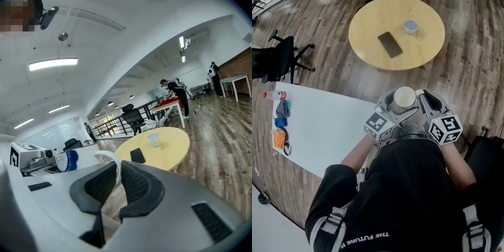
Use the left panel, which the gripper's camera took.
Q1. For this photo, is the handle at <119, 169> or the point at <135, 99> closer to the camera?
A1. The handle at <119, 169>

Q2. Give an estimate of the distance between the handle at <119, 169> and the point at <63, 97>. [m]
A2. About 5.768 metres

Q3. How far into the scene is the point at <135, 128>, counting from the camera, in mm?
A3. About 1519 millimetres

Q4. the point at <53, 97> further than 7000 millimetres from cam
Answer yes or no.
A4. No

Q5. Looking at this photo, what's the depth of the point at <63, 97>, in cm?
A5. About 371.4 centimetres

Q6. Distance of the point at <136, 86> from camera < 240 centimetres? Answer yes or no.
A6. No

